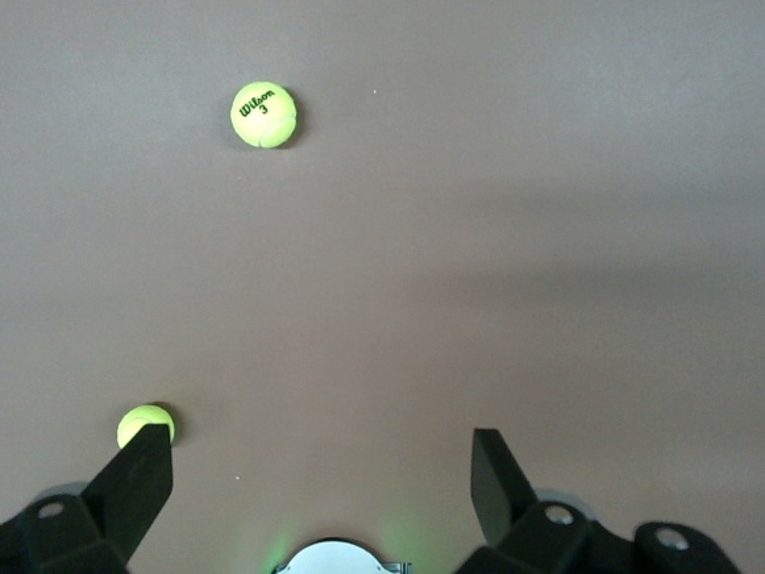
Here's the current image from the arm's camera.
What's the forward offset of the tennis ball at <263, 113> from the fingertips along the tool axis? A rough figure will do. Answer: 37cm
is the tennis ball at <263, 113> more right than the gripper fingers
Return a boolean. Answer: False
